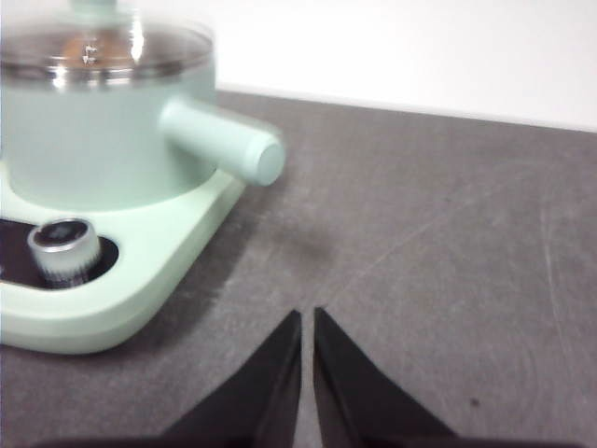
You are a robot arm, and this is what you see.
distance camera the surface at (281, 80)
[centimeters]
70.9 cm
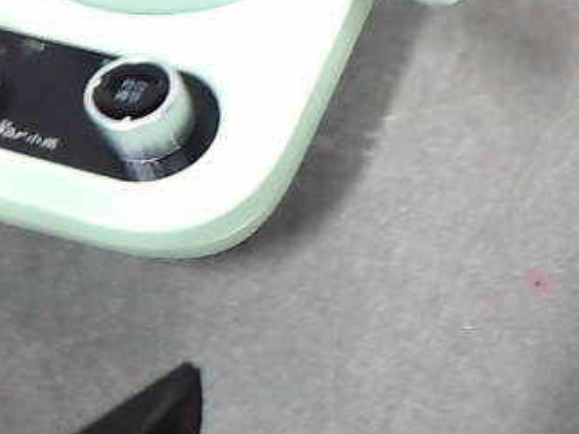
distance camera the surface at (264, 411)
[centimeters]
30.4 cm
